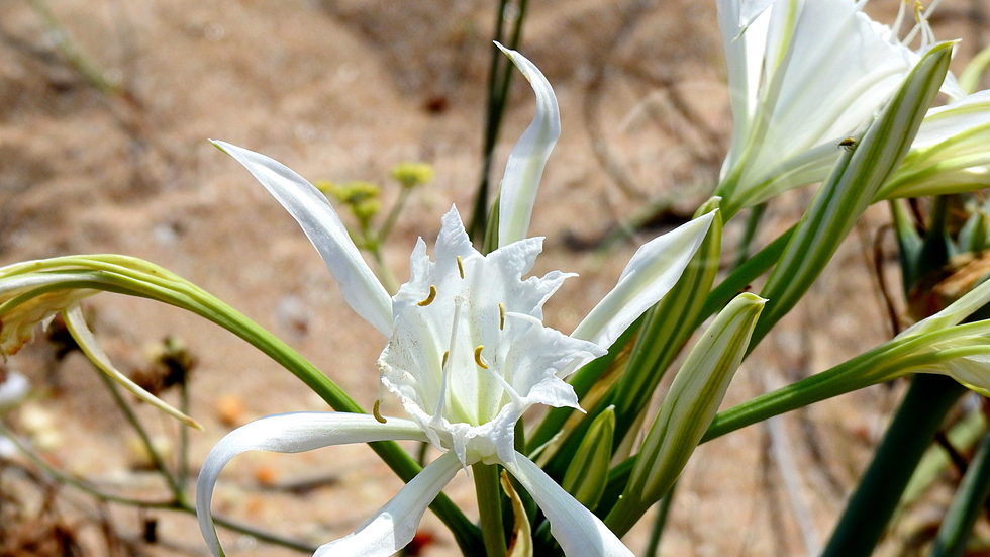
### Is the gap between the camera and the curved white petal at (527, 156) smaller than 59 cm?
(A) Yes
(B) No
A

### What is the depth value of the flower center cup at (477, 343)?
(A) 120.3 cm
(B) 250.2 cm
(C) 27.8 cm
(D) 57.9 cm
C

### Camera distance of the point at (594, 381)?
(A) 17.4 cm
(B) 29.9 cm
B

### Next, the distance between the flower center cup at (477, 343) and the curved white petal at (527, 156).
(A) 4.5 cm
(B) 0.8 cm
(C) 1.4 cm
(D) 2.5 cm
A

### the depth at the point at (664, 453)?
(A) 26.3 cm
(B) 38.2 cm
(C) 55.4 cm
A

### Need depth of the point at (471, 298) from the camera.
(A) 27.7 cm
(B) 17.3 cm
A

### What's the camera's distance to the point at (564, 357)?
(A) 26.2 cm
(B) 14.0 cm
A

